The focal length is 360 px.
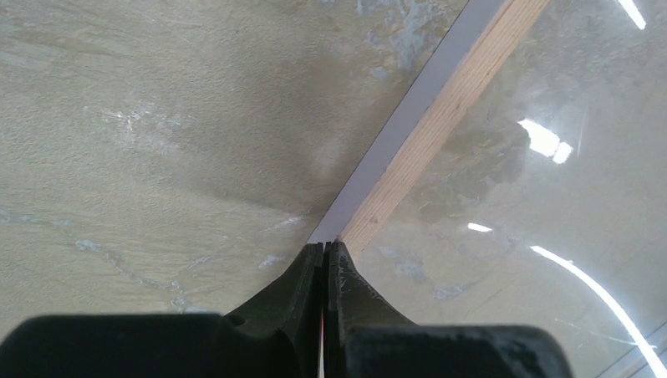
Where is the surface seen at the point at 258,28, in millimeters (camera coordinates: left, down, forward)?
(25, -54, 121)

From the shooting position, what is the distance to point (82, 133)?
128 millimetres

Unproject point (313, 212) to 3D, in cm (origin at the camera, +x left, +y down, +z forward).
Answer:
(0.9, 1.1, 16.4)

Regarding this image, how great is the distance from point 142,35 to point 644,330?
394 mm

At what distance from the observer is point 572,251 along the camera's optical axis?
21.3 cm

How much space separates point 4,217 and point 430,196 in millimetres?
174

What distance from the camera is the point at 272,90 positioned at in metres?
0.13

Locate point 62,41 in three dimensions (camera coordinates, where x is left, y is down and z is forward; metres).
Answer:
(0.084, -0.046, 0.113)

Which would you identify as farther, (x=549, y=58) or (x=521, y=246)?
(x=521, y=246)

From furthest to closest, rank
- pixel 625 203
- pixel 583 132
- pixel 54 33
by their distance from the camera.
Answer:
pixel 625 203 → pixel 583 132 → pixel 54 33

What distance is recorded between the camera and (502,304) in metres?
0.23

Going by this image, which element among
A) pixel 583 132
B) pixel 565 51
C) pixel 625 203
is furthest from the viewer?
pixel 625 203

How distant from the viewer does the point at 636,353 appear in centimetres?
29.9

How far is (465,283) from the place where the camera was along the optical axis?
210 millimetres

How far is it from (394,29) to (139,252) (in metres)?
0.14

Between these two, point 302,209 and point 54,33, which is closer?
point 54,33

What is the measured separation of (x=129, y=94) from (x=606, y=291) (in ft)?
1.00

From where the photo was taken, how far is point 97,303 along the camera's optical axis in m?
0.17

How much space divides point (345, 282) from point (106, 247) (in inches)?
4.46

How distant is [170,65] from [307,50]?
4.6cm

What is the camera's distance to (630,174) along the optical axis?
18.9 centimetres

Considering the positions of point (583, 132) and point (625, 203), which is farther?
point (625, 203)

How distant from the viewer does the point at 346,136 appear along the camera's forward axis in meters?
0.15
